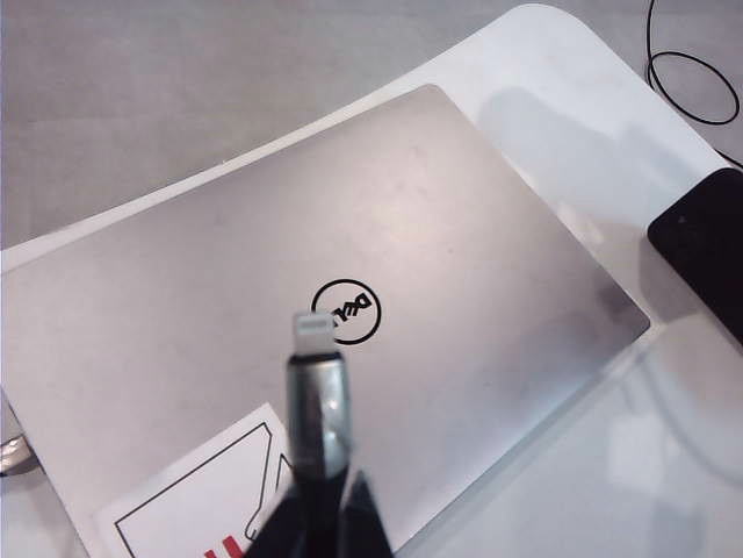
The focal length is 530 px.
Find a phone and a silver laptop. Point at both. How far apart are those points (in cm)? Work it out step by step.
Phone: pixel (698, 235), depth ≈ 36.5 cm
Silver laptop: pixel (390, 221), depth ≈ 33.4 cm
Gap across the image ≈ 21.2 cm
Depth gap = 36.5 − 33.4 = 3.1 cm
Total distance = √(gap across the image² + depth gap²) = √(21.2² + 3.1²) = 21.4 cm
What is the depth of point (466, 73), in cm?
43.3
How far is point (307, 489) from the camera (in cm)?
8.4
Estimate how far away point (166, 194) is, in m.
0.32
